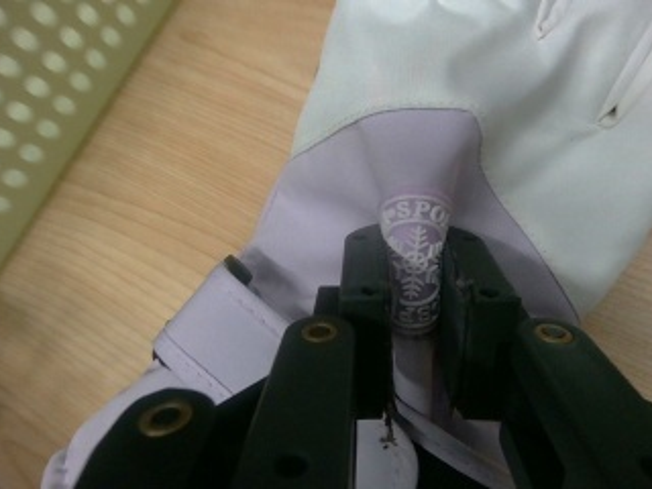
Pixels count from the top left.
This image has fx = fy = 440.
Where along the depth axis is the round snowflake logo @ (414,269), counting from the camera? 9.0 centimetres
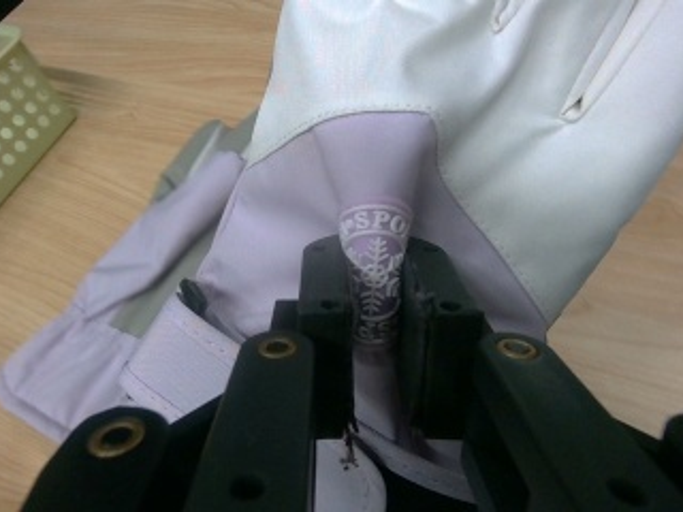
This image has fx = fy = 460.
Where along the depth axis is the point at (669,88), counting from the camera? 9.8 centimetres
